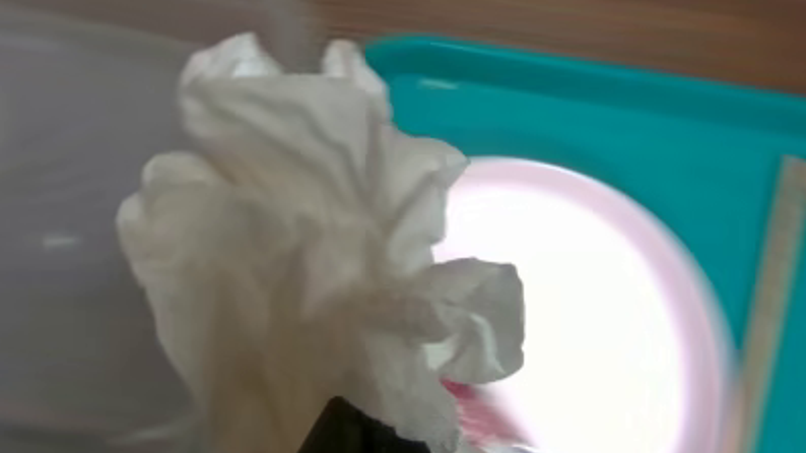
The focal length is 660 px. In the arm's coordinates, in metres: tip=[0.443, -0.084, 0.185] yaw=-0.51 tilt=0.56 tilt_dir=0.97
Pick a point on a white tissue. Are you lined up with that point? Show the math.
White tissue: at (281, 224)
Going straight down, the gripper lands at: (339, 320)
Gap right in the picture ~ -0.013 m
Gap up in the picture ~ 0.030 m
Picture right, in the arm's axes = (cos(yaw), sin(yaw)) = (cos(-0.51), sin(-0.51)) = (0.873, -0.488)
Picture up, in the arm's axes = (-sin(yaw), cos(yaw)) = (0.488, 0.873)
Move = gap right * picture right + gap up * picture up = -0.013 * (0.873, -0.488) + 0.030 * (0.488, 0.873) = (0.003, 0.033) m
Target = tip + move = (0.443, -0.084) + (0.003, 0.033) = (0.446, -0.051) m
Length of the move = sqrt(0.003**2 + 0.033**2) = 0.033 m
Lined up (within 0.02 m)? 0.033 >= 0.02, so no
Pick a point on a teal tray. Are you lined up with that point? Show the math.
Teal tray: at (683, 141)
Going straight down, the gripper lands at: (339, 320)
Gap right in the picture ~ 0.153 m
Gap up in the picture ~ 0.081 m
Picture right, in the arm's axes = (cos(yaw), sin(yaw)) = (cos(-0.51), sin(-0.51)) = (0.873, -0.488)
Picture up, in the arm's axes = (-sin(yaw), cos(yaw)) = (0.488, 0.873)
Move = gap right * picture right + gap up * picture up = 0.153 * (0.873, -0.488) + 0.081 * (0.488, 0.873) = (0.173, -0.004) m
Target = tip + move = (0.443, -0.084) + (0.173, -0.004) = (0.616, -0.088) m
Length of the move = sqrt(0.173**2 + (-0.004)**2) = 0.173 m
Lined up (within 0.02 m)? 0.173 >= 0.02, so no
